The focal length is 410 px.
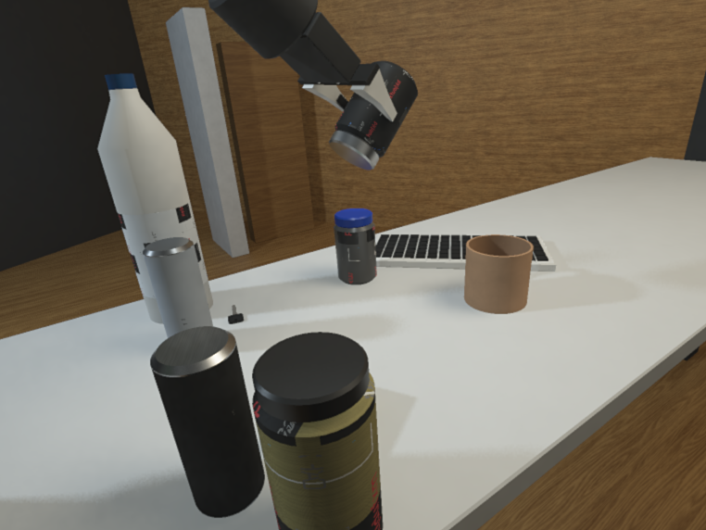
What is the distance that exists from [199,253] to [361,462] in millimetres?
430

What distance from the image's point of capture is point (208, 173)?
2.672 m

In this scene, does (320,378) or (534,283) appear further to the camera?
(534,283)

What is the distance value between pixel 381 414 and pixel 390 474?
6.6 cm

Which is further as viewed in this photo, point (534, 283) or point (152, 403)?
point (534, 283)

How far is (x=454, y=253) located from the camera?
2.251ft

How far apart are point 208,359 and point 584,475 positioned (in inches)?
47.15

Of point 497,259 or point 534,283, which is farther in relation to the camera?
point 534,283

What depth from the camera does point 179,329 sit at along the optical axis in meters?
0.475

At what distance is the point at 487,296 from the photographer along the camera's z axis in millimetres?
526

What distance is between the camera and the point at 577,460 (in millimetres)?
1126

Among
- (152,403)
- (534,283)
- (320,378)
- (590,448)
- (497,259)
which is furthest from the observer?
(590,448)

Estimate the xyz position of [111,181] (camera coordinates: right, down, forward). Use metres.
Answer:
(-0.289, -0.100, 0.498)

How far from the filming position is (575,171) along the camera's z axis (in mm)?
2429

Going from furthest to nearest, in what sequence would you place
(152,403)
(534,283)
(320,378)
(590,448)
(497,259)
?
(590,448) > (534,283) > (497,259) > (152,403) > (320,378)

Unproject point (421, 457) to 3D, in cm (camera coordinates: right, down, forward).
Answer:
(5.6, 15.8, 33.4)

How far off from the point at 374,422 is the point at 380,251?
0.498 meters

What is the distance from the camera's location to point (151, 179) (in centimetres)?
49.6

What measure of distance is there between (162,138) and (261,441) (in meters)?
0.412

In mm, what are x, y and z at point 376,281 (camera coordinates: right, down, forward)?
(38, 26, 647)

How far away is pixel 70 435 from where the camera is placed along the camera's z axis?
0.387 meters

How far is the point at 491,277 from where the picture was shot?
1.688 feet

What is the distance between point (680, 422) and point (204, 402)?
58.90 inches
